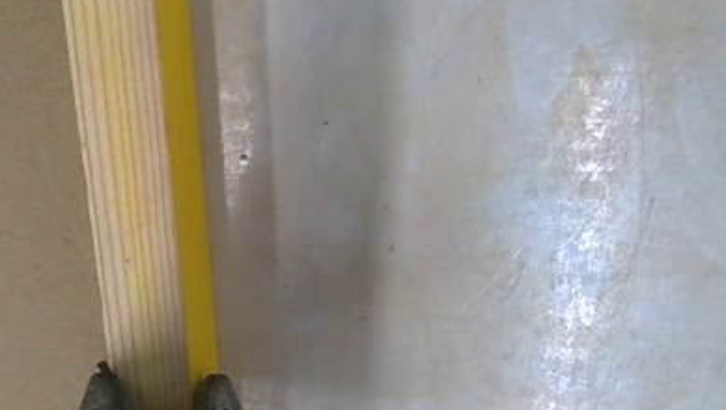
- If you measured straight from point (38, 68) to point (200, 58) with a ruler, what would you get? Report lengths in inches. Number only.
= 1.2
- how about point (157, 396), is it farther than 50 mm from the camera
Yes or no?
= Yes.
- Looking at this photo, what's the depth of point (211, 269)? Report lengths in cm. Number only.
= 14.7
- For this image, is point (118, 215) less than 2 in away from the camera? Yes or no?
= No.
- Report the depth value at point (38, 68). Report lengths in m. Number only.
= 0.141
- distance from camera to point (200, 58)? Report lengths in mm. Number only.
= 140
